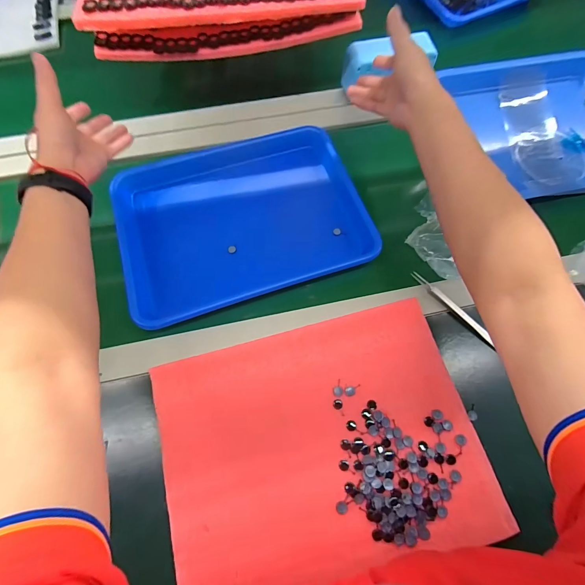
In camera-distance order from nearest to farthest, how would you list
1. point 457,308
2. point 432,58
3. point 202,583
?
point 202,583 < point 457,308 < point 432,58

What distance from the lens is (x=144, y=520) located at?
1.040ft

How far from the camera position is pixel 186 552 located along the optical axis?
1.001 feet

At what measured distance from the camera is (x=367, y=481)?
325 mm

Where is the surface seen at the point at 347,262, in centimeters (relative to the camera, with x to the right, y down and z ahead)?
(7.4, -4.0, 41.3)

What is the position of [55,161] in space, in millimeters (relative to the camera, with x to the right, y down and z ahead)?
(-250, -138, 324)

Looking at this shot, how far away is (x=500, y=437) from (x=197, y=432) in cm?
34.2

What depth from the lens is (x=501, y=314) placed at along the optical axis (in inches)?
10.37

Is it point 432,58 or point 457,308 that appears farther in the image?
point 432,58

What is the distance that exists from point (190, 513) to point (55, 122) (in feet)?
1.422

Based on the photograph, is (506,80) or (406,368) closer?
(406,368)

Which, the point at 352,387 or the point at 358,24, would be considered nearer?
the point at 352,387

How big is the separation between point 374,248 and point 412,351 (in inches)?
5.51

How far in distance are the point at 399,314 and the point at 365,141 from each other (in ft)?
1.037

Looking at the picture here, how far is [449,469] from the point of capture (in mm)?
332

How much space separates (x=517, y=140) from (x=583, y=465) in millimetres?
511

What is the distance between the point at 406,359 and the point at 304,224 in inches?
9.25

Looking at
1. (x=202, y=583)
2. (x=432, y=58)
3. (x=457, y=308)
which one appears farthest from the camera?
(x=432, y=58)

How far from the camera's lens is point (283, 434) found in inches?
13.66

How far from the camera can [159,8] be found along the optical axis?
1.224ft

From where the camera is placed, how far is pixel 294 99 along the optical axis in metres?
0.525

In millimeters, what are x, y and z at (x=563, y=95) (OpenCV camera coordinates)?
(491, -356, 556)

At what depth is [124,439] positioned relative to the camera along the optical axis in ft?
1.144
